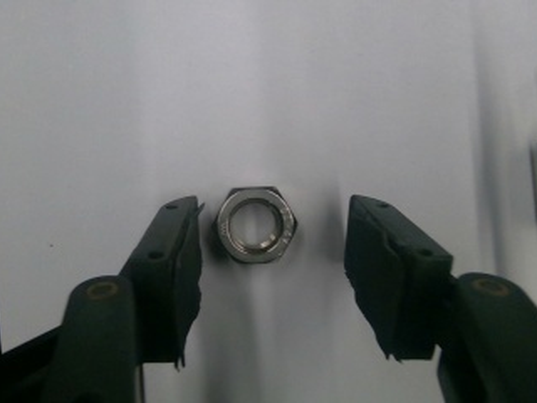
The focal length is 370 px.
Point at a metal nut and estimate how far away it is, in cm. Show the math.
Position in the image: (264, 252)
Edges: (215, 225), (296, 225)
Apparent span = 296 - 215 = 81 px
Actual span ≈ 2.2 cm
Depth = focal length * actual span / apparent span = 370 * 2.2 / 81 = 10.0 cm
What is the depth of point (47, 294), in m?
0.110
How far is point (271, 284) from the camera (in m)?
0.111
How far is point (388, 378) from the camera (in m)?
0.113
